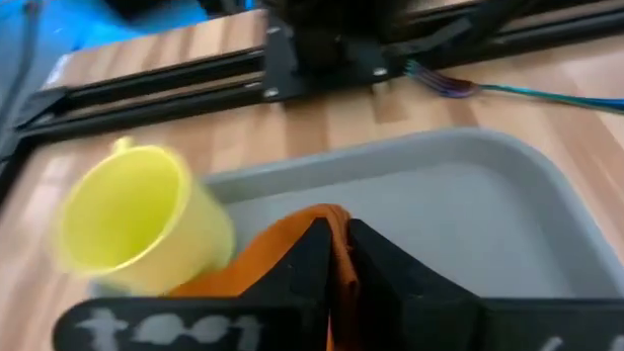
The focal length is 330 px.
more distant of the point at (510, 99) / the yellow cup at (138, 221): The point at (510, 99)
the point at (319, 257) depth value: 7.6cm
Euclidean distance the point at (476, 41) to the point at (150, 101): 34.9cm
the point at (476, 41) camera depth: 30.9cm
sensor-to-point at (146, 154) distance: 21.7cm
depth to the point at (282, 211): 27.7cm
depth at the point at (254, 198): 29.0cm
